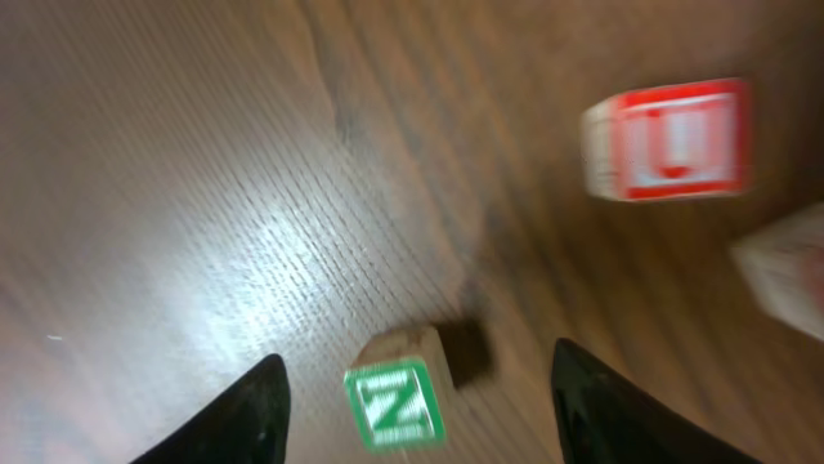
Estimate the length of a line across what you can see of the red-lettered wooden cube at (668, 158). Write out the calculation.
Actual size ≈ 3.0 cm
Edges: (663, 86), (671, 198)
Apparent size = √((671 − 663)² + (198 − 86)²) = 112 px
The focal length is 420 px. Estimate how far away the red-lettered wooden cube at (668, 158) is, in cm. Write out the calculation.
Depth = focal length × actual size ÷ apparent size = 420 × 3.0 ÷ 112 = 11.2 cm
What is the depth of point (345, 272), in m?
0.17
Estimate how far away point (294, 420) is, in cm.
18.3
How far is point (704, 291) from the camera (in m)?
0.14
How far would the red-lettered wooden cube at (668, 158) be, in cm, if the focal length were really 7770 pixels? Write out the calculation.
Depth = focal length × actual size ÷ apparent size = 7770 × 3.0 ÷ 112 = 208.1 cm
